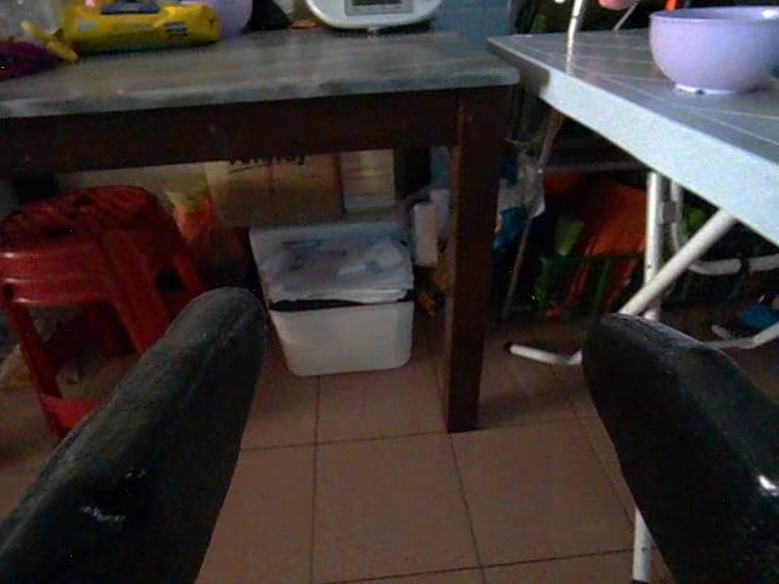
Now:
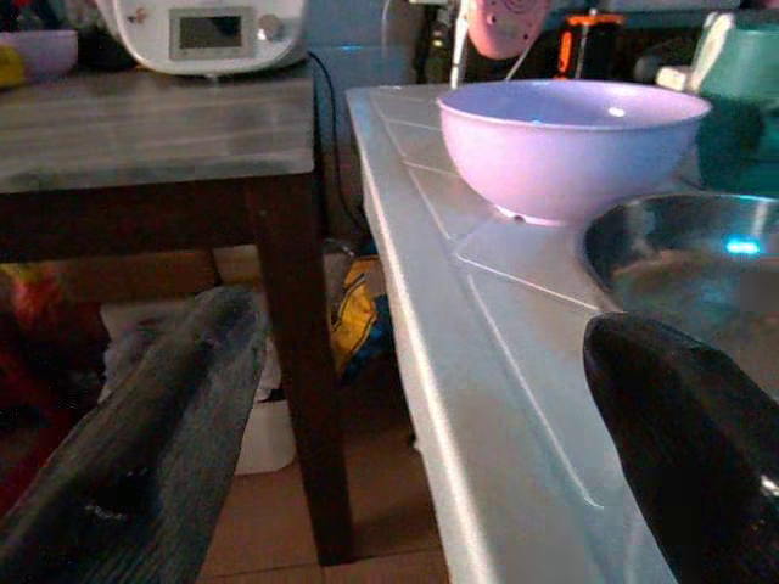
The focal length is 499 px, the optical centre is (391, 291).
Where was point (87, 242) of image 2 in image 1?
[348, 138]
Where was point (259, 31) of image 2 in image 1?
out of view
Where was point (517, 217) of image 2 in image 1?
[699, 91]
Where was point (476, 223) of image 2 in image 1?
[674, 96]
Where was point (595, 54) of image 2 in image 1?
[700, 1]
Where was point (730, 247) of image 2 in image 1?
out of view
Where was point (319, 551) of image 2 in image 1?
[447, 421]
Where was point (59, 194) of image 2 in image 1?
[346, 99]
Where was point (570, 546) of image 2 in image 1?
out of view
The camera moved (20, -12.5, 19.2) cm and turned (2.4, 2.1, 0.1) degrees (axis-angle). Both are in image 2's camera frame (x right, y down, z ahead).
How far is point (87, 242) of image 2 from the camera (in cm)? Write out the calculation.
In image 1: (348, 138)
Lens distortion: small
Without the rotation = (348, 138) rotated by (-2.4, -2.1, -0.1) degrees = (330, 160)
Shift in x = 330 - 87 = 243 px
Pixels from centre = 330 - 391 = -61 px
Depth = (focal length * move right - pixels from centre * move ahead) / shift = (499 * 20 - (-61) * 19.2) / 243 = (9980 - (-1171.2)) / 243 = 11151.2 / 243 = 45.9 cm
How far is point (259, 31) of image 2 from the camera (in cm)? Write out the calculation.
In image 1: out of view, so can't triangulate
Estimated depth ~ 71.6 cm
